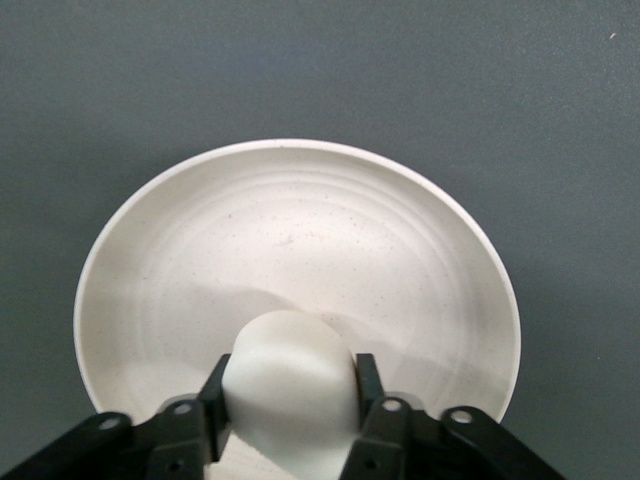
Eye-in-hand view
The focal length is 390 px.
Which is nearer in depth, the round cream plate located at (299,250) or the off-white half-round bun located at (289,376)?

The off-white half-round bun.

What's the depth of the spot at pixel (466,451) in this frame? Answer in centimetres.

Estimated at 9.7 cm.

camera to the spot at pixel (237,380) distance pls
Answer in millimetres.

Approximately 134 mm.

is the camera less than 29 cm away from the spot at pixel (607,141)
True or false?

true

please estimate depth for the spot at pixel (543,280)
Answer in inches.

Roughly 7.3 in from the viewpoint.

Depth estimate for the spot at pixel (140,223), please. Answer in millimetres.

It's about 165 mm away.

